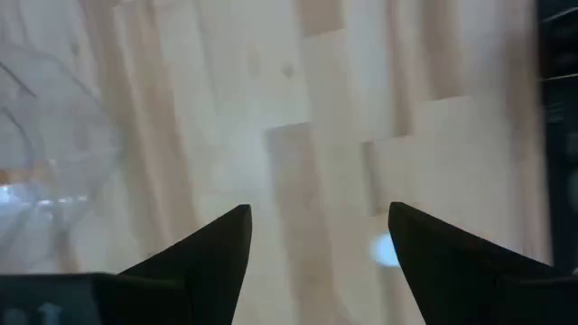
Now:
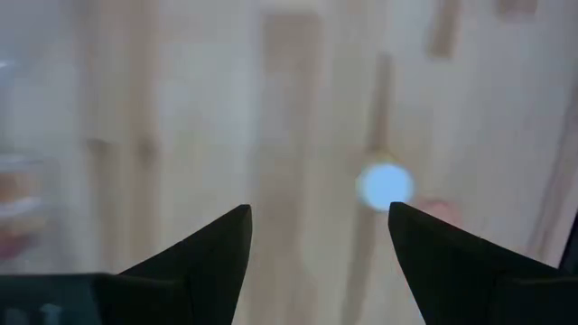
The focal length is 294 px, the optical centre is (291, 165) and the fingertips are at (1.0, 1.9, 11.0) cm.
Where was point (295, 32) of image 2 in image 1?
[294, 138]
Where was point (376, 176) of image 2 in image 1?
[383, 244]
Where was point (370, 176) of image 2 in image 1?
[380, 242]
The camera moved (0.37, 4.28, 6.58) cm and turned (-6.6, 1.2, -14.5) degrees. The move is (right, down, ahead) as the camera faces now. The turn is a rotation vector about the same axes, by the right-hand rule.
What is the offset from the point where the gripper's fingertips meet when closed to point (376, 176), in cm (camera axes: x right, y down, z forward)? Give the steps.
In image 1: (383, 244)
Lens distortion: small
With the camera's turn undone = (383, 244) rotated by (6.6, -1.2, 14.5) degrees = (356, 228)
Disparity in y = 228 - 176 = 52 px
Pixels from centre = 228 - 165 = 63 px
Depth = (focal length · move down - pixels from centre · move ahead) / disparity = (294 · 4.28 - 63 · 6.58) / 52 = (1258.32 - 414.54) / 52 = 843.78 / 52 = 16.2 cm
Right of the camera = (x - centre x) · depth / focal length = (376 - 291) · 16.2 / 294 = 4.7 cm
Down from the camera = (y - centre y) · depth / focal length = (176 - 165) · 16.2 / 294 = 0.6 cm
From the fingertips = (right, down, depth) - fingertips = (4.7, 0.6, 16.2) - (1.0, 1.9, 11.0) = (3.7, -1.3, 5.2) cm
Between the fingers? no
